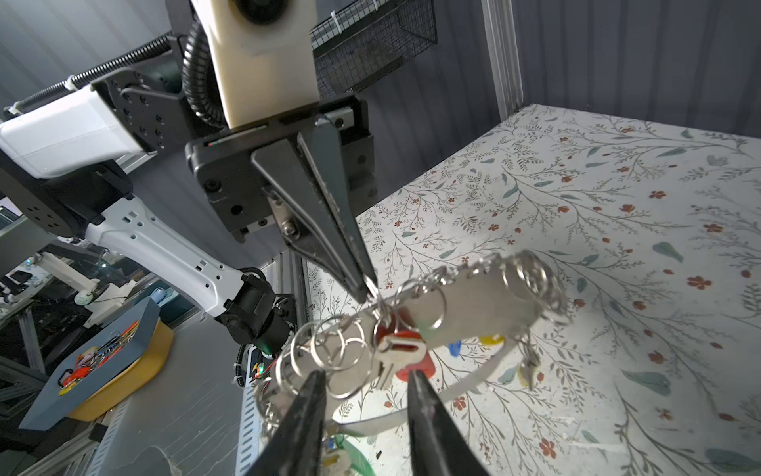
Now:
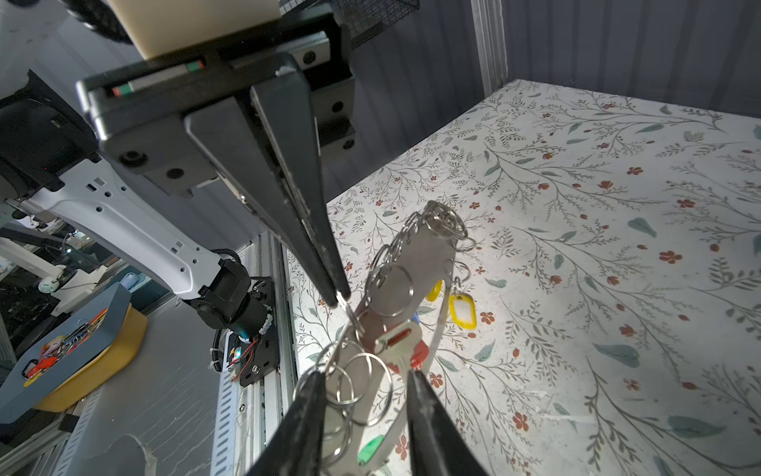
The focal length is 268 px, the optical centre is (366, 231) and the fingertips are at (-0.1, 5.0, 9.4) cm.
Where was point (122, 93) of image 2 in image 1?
[213, 144]
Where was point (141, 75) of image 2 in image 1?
[227, 135]
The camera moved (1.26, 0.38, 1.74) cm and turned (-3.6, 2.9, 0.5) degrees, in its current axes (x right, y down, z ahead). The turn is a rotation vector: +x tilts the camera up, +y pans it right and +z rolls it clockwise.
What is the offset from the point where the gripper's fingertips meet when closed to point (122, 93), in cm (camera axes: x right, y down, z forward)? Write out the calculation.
Match in image 1: (213, 144)
Lens distortion: small
Corrected for the turn = (213, 144) rotated by (3.6, -2.9, -0.5) degrees = (190, 123)
Shift in x = 190 - 122 = 68 px
Pixels from centre = 190 - 366 = -176 px
Depth = (focal length · move right - pixels from centre · move ahead) / shift = (268 · 1.26 - (-176) · 1.74) / 68 = (337.68 - (-306.24)) / 68 = 643.92 / 68 = 9.5 cm
Right of the camera ≈ -8.7 cm
Down from the camera ≈ -4.6 cm
From the fingertips = (right, down, depth) - fingertips = (-8.7, -4.6, 9.5) - (-0.1, 5.0, 9.4) = (-8.6, -9.6, 0.1) cm
Would the fingertips close on that exact spot? no
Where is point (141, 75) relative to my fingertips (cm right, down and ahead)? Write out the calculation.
Match in image 1: (227, 135)
Lens distortion: small
Corrected for the turn = (227, 135) rotated by (3.6, -2.9, -0.5) degrees = (204, 114)
Shift in x = 204 - 141 = 63 px
Pixels from centre = 204 - 366 = -162 px
Depth = (focal length · move right - pixels from centre · move ahead) / shift = (268 · 1.26 - (-162) · 1.74) / 63 = (337.68 - (-281.88)) / 63 = 619.56 / 63 = 9.8 cm
Right of the camera ≈ -8.3 cm
Down from the camera ≈ -5.4 cm
From the fingertips = (right, down, depth) - fingertips = (-8.3, -5.4, 9.8) - (-0.1, 5.0, 9.4) = (-8.2, -10.4, 0.4) cm
Would the fingertips close on that exact spot? no
